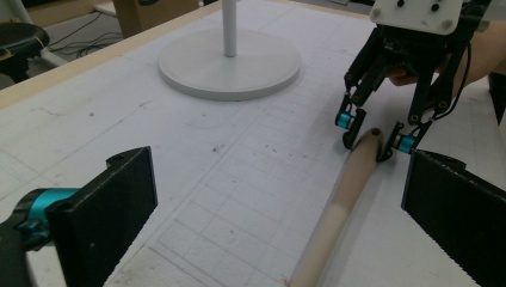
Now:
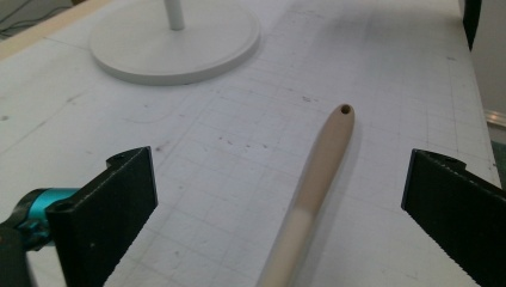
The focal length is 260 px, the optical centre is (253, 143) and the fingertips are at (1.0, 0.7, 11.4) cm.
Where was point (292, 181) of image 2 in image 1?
[328, 186]
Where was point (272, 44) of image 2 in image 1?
[310, 75]
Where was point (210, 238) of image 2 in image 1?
[259, 223]
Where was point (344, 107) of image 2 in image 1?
[374, 130]
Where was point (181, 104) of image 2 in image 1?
[234, 116]
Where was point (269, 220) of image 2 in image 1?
[308, 215]
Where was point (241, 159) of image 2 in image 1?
[285, 165]
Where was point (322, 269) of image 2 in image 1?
[354, 258]
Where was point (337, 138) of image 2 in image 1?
[368, 153]
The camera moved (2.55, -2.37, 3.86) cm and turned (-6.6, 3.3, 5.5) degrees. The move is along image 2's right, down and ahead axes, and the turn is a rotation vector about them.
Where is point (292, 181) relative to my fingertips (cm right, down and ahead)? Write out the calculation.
In image 1: (328, 186)
Lens distortion: small
Corrected for the turn = (328, 186) rotated by (6.6, -3.3, -5.5) degrees = (314, 149)
Parallax in y = 149 - 181 = -32 px
Pixels from centre = 149 - 143 = 6 px
Depth = (focal length × move down - pixels from centre × move ahead) / parallax = (260 × (-2.37) - 6 × 3.86) / (-32) = (-616.2 - 23.16) / (-32) = -639.36 / (-32) = 20.0 cm
Right of the camera = (x - centre x) × depth / focal length = (292 - 253) × 20.0 / 260 = 3.0 cm
Down from the camera = (y - centre y) × depth / focal length = (181 - 143) × 20.0 / 260 = 2.9 cm
Offset = (right, down, depth) - fingertips = (3.0, 2.9, 20.0) - (1.0, 0.7, 11.4) = (2.0, 2.2, 8.6) cm
Would the fingertips close on that exact spot? no
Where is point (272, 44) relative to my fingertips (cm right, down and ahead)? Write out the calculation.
In image 1: (310, 75)
Lens distortion: small
Corrected for the turn = (310, 75) rotated by (6.6, -3.3, -5.5) degrees = (288, 38)
Parallax in x = 288 - 272 = 16 px
Pixels from centre = 288 - 253 = 35 px
Depth = (focal length × move right - pixels from centre × move ahead) / parallax = (260 × 2.55 - 35 × 3.86) / 16 = (663 - 135.1) / 16 = 527.9 / 16 = 33.0 cm
Right of the camera = (x - centre x) × depth / focal length = (272 - 253) × 33.0 / 260 = 2.4 cm
Down from the camera = (y - centre y) × depth / focal length = (44 - 143) × 33.0 / 260 = -12.6 cm
Offset = (right, down, depth) - fingertips = (2.4, -12.6, 33.0) - (1.0, 0.7, 11.4) = (1.4, -13.3, 21.6) cm
Would the fingertips close on that exact spot? no
